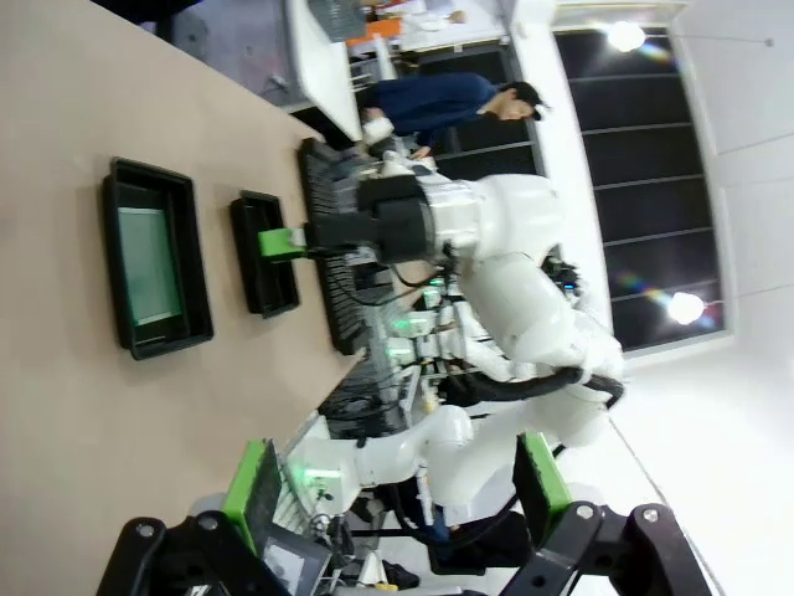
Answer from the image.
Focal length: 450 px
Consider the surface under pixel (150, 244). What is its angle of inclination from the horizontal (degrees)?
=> 1
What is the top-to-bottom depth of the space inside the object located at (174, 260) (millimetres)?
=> 28
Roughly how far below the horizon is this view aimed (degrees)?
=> 10
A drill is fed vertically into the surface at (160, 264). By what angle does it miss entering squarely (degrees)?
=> 1
